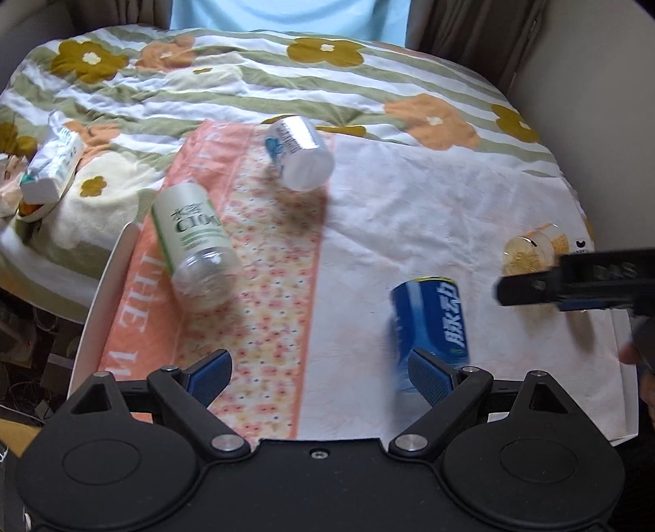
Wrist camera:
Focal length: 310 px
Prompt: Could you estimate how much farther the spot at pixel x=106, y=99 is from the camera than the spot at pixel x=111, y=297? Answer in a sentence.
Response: The spot at pixel x=106, y=99 sits deeper in the scene than the spot at pixel x=111, y=297, by 45.3cm.

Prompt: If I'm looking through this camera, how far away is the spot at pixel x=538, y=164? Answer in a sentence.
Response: As far as I can tell, the spot at pixel x=538, y=164 is 71.8cm from the camera.

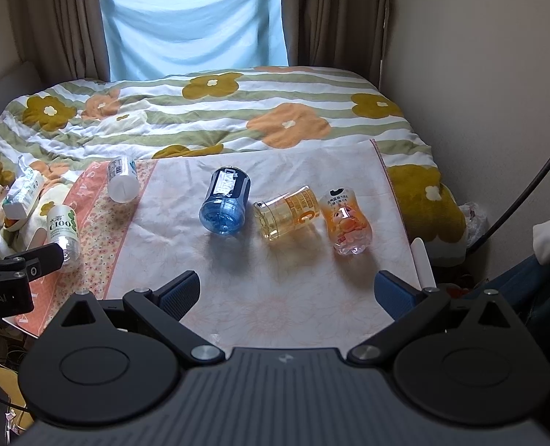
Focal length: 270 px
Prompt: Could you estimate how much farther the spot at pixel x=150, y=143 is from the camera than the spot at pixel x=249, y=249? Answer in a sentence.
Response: The spot at pixel x=150, y=143 sits deeper in the scene than the spot at pixel x=249, y=249, by 48.9cm.

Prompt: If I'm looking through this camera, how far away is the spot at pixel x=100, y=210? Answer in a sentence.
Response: As far as I can tell, the spot at pixel x=100, y=210 is 44.2cm from the camera.

